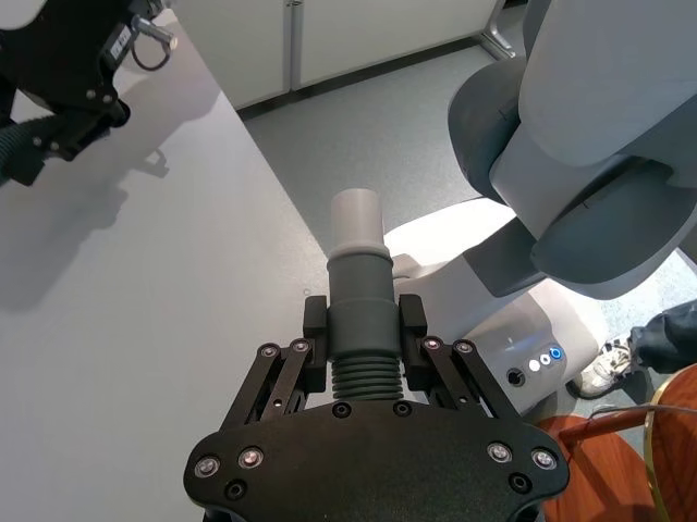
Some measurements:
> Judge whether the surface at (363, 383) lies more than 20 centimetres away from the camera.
No
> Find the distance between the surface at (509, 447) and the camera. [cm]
Close to 10.7 centimetres.
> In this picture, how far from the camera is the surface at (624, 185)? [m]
About 0.420 metres.
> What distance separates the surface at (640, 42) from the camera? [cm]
It's roughly 29.7 centimetres from the lens.
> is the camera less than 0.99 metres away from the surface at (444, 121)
No
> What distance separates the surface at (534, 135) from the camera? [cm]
That's 43.1 centimetres.
